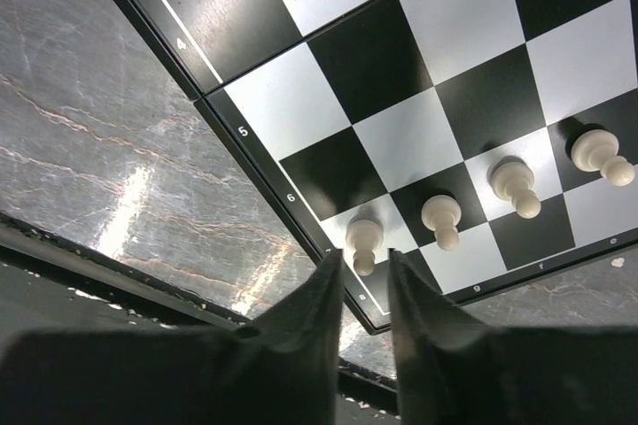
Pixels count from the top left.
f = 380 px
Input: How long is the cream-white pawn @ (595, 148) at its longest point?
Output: 0.022 m
